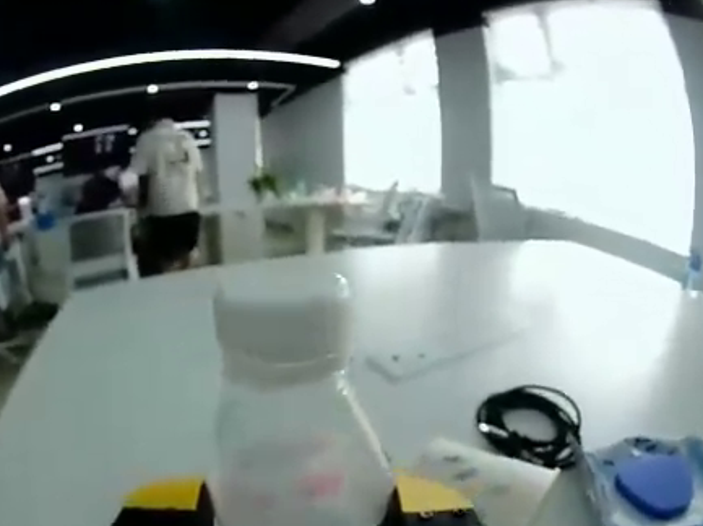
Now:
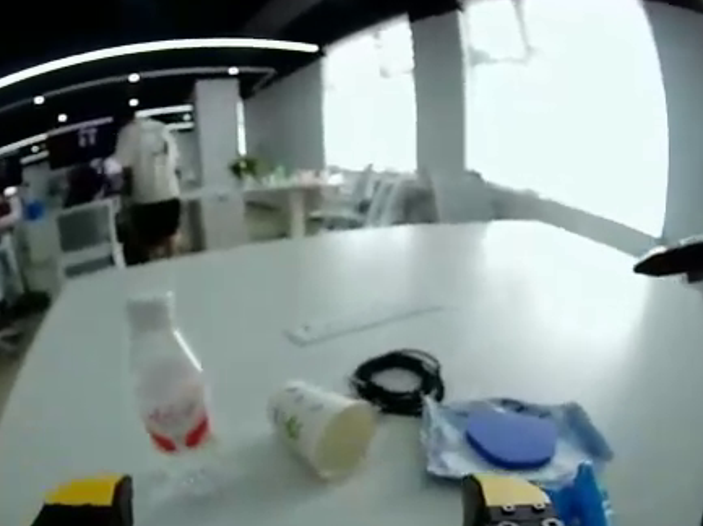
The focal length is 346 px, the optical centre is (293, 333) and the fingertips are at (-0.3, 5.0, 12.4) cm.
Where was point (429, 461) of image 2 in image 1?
out of view
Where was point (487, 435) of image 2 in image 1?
[639, 484]
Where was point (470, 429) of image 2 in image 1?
[621, 479]
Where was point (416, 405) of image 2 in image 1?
[560, 455]
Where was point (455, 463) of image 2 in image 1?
[623, 524]
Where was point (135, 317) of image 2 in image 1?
[226, 338]
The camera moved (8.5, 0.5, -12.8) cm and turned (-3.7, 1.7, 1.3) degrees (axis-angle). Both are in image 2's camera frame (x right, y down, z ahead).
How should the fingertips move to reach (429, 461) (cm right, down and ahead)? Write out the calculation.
Match in image 1: out of view, so can't triangulate
Depth ≈ 26.4 cm
Right of the camera ≈ 11.6 cm
Down from the camera ≈ 11.0 cm
From the fingertips = (right, down, depth) - fingertips = (11.6, 11.0, 26.4) - (-0.3, 5.0, 12.4) = (11.9, 6.0, 14.0) cm
If I closed now, would that point be between the fingertips? no
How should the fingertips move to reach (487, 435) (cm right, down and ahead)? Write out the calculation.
Match in image 1: (639, 484)
Lens distortion: too large to triangulate
Depth ≈ 28.9 cm
Right of the camera ≈ 19.0 cm
Down from the camera ≈ 10.1 cm
From the fingertips = (right, down, depth) - fingertips = (19.0, 10.1, 28.9) - (-0.3, 5.0, 12.4) = (19.3, 5.1, 16.5) cm
If I closed now, would that point be between the fingertips? no
